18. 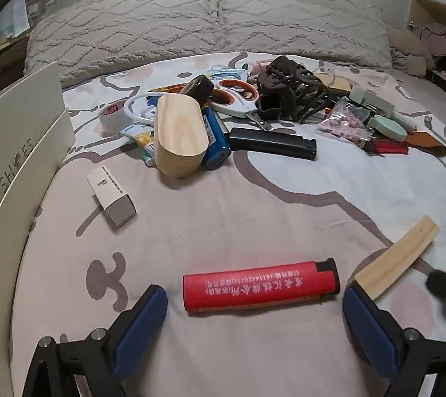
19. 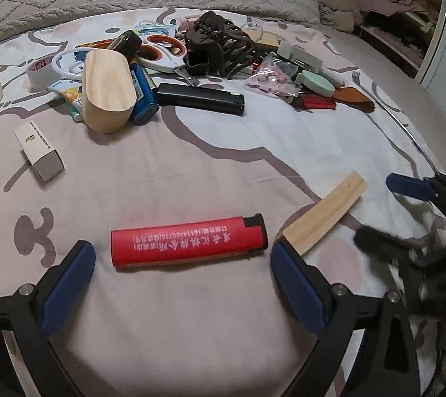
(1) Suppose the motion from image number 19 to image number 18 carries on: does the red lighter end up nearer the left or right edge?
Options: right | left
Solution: right
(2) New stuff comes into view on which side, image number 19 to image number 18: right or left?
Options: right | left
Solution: left
